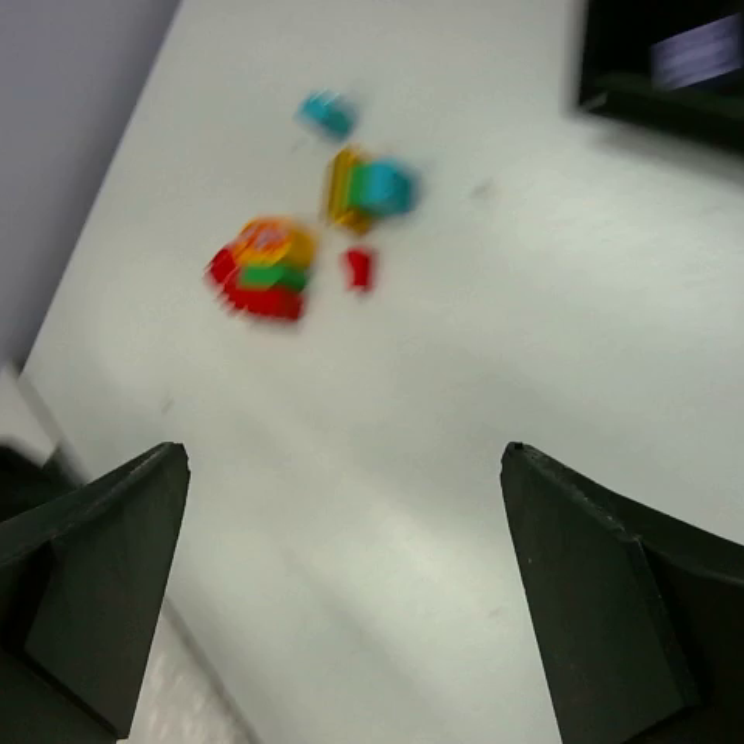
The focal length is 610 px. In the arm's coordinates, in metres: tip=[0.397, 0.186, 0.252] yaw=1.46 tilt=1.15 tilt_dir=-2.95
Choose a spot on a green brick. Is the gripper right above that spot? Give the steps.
Green brick: pixel (256, 278)
Spot straight below the gripper: (591, 475)
Offset right in the image ≈ -0.245 m
Offset up in the image ≈ 0.164 m
Image right, in the arm's axes = (cos(yaw), sin(yaw)) = (cos(1.46), sin(1.46)) = (0.111, 0.994)
Image up, in the arm's axes = (-sin(yaw), cos(yaw)) = (-0.994, 0.111)
Move = offset right × image right + offset up × image up = -0.245 × (0.111, 0.994) + 0.164 × (-0.994, 0.111) = (-0.190, -0.225) m
Goal = tip + move = (0.397, 0.186) + (-0.190, -0.225) = (0.207, -0.039) m
Distance to move = √((-0.190)² + (-0.225)²) = 0.294 m
Lined up (within 0.02 m)? 0.294 ≥ 0.02, so no
